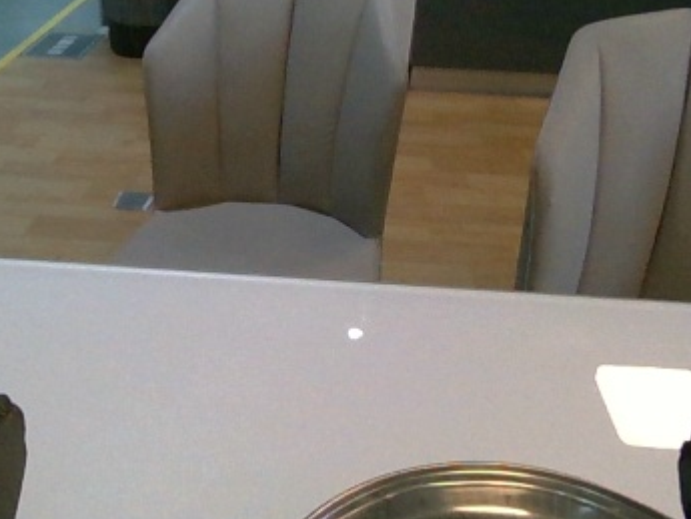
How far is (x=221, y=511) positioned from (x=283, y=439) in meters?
0.09

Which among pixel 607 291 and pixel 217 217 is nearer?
pixel 607 291

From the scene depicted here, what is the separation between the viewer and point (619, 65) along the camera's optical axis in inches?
46.00

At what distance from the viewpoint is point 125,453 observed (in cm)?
58.6

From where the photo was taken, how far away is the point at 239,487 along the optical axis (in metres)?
0.57

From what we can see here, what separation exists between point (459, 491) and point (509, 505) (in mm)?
25

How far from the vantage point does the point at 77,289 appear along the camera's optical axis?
0.78 meters

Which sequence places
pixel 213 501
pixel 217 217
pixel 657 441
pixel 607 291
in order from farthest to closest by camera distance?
pixel 217 217
pixel 607 291
pixel 657 441
pixel 213 501

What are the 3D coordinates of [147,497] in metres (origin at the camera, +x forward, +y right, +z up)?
(0.549, -0.139, -0.167)

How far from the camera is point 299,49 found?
1.45 metres

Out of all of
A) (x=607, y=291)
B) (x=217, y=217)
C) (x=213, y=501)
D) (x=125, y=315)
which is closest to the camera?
(x=213, y=501)

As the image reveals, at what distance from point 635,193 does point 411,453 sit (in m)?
0.75

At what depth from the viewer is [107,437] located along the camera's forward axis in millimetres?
600

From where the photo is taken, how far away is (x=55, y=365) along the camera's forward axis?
0.67 metres

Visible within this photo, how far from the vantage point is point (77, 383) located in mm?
654

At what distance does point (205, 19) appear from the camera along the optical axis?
1401 mm

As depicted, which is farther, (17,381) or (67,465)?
(17,381)

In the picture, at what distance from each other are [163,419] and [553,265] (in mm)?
730

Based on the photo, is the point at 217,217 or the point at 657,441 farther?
the point at 217,217

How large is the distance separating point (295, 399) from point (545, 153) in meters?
0.64

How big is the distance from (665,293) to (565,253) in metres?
0.22

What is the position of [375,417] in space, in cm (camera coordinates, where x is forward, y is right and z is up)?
(64.4, 2.3, -12.7)

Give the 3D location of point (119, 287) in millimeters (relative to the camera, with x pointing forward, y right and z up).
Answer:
(785, -227, -28)
